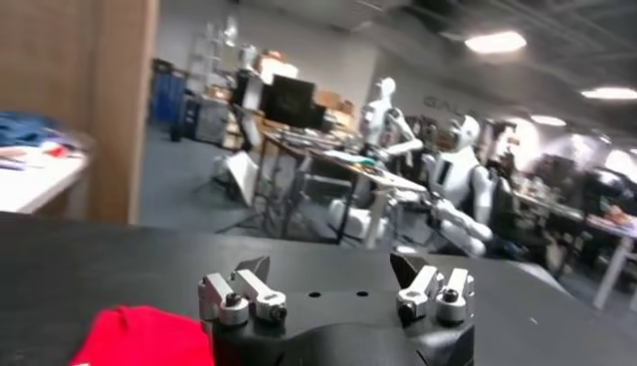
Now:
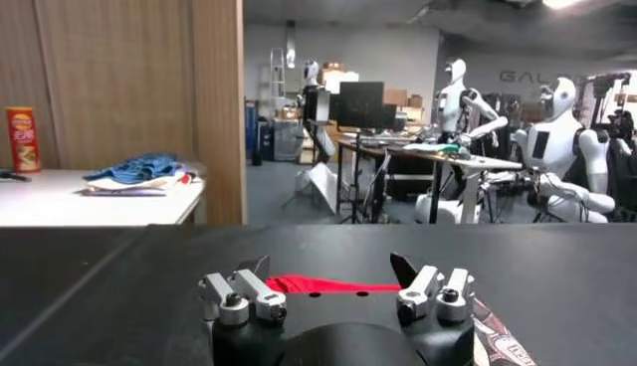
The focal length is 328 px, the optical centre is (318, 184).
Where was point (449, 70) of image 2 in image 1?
[379, 85]
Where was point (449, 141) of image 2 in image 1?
[368, 154]
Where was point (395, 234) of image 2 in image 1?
[286, 252]
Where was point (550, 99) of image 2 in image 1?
[458, 133]
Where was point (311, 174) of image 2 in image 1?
[230, 162]
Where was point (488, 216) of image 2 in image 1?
[393, 228]
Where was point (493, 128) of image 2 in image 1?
[408, 149]
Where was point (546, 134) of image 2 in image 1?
[449, 164]
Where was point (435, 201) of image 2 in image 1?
[347, 209]
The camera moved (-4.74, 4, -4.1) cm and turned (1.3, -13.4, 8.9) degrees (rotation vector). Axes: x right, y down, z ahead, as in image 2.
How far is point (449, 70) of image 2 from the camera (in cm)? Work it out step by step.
In image 1: (379, 85)
Lens distortion: small
With the camera's turn undone = (379, 85) rotated by (-1.3, 13.4, -8.9) degrees = (445, 72)
Disparity in x = 445 - 449 = -4 px, too small to triangulate
Depth by eye ~ 289.3 cm
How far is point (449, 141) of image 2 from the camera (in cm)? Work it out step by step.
In image 1: (368, 154)
Lens distortion: small
With the camera's turn undone = (368, 154) rotated by (-1.3, 13.4, -8.9) degrees = (445, 146)
Disparity in y = 146 - 141 = 5 px, too small to triangulate
Depth by eye ~ 281.7 cm
